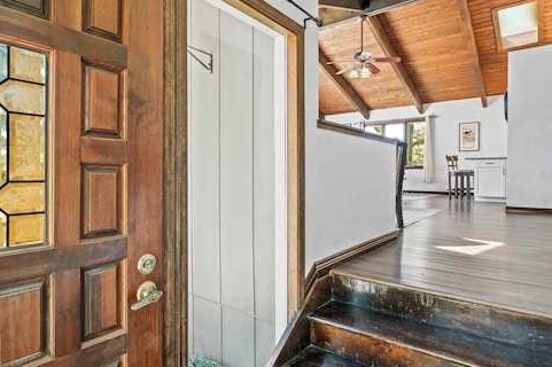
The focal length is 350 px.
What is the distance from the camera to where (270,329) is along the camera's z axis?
7.46 ft

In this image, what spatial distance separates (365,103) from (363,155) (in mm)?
8382

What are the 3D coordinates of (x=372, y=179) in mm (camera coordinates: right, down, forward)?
(812, -40, 3004)

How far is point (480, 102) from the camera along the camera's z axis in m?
9.29

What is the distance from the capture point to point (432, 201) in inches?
306

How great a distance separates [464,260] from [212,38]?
2.38 metres

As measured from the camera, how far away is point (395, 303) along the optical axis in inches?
83.1

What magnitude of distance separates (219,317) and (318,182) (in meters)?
1.19

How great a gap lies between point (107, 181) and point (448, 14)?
7731mm

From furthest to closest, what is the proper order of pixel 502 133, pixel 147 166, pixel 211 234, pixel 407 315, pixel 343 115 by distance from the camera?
pixel 343 115 > pixel 502 133 > pixel 211 234 > pixel 407 315 > pixel 147 166

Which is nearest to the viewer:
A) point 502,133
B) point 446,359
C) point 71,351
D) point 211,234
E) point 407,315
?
point 71,351

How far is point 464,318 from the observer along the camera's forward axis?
188 centimetres

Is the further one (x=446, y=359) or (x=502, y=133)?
(x=502, y=133)

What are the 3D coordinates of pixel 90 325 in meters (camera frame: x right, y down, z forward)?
(-0.57, 0.43, 1.06)

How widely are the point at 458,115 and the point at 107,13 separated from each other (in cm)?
1021

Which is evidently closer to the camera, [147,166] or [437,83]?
[147,166]

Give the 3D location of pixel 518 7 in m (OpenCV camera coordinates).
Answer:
(4.58, -3.35, 6.71)

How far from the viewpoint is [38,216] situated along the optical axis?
3.10 ft

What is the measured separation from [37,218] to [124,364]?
0.56 m

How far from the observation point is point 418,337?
6.04 ft

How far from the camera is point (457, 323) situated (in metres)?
1.90

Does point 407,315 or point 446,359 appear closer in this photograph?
point 446,359

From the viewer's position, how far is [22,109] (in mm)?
903
